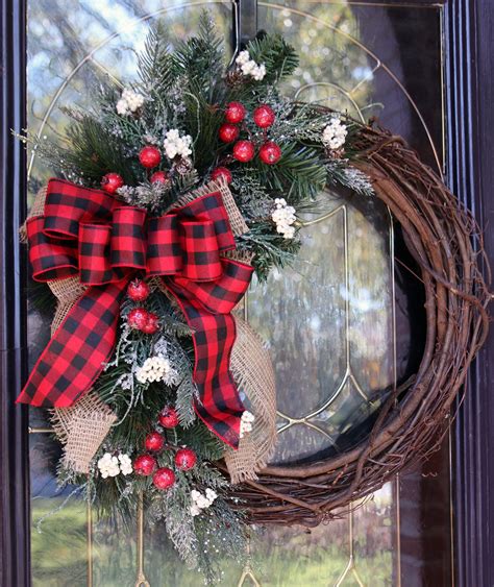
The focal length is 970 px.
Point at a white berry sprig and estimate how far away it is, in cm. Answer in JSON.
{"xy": [283, 218], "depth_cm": 99.8}
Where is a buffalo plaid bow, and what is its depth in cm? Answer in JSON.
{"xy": [107, 275], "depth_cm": 97.6}
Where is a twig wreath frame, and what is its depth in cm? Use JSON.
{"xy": [442, 348], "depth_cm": 116.3}
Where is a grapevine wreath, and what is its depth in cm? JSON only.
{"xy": [189, 277], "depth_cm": 98.7}
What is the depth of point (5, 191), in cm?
111.2
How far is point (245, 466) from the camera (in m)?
1.051
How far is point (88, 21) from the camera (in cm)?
115.0
